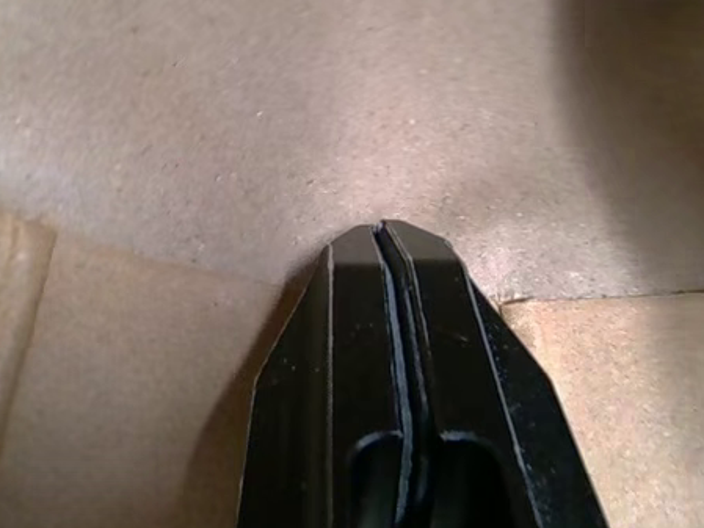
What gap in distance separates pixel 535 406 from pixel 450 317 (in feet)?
0.043

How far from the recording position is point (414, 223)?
0.339 ft

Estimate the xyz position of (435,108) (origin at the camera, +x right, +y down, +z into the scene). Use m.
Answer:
(0.015, -0.028, 0.112)

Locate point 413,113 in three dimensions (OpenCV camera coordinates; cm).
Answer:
(1.1, -2.7, 11.1)

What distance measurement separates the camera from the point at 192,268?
9.2 centimetres

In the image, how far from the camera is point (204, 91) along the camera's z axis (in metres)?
0.100

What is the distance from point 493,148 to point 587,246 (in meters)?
0.024

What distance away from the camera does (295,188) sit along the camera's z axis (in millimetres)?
100

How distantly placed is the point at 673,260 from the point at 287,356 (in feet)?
0.260

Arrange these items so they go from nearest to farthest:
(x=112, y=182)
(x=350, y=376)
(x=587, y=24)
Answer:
1. (x=350, y=376)
2. (x=112, y=182)
3. (x=587, y=24)

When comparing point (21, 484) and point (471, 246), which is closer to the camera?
point (21, 484)

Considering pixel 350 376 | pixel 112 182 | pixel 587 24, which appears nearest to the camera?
pixel 350 376

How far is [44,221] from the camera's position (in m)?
0.087

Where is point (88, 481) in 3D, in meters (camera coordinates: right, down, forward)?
(-0.033, 0.027, 0.077)

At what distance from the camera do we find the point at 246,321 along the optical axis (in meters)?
0.092

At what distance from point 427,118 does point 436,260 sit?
0.037 meters

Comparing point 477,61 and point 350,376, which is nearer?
point 350,376

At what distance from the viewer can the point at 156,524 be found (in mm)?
77

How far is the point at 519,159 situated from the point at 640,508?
0.060m

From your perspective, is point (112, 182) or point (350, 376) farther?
point (112, 182)

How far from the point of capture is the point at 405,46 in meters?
0.113

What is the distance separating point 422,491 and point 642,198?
0.079m

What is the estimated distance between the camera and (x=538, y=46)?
12.1 cm
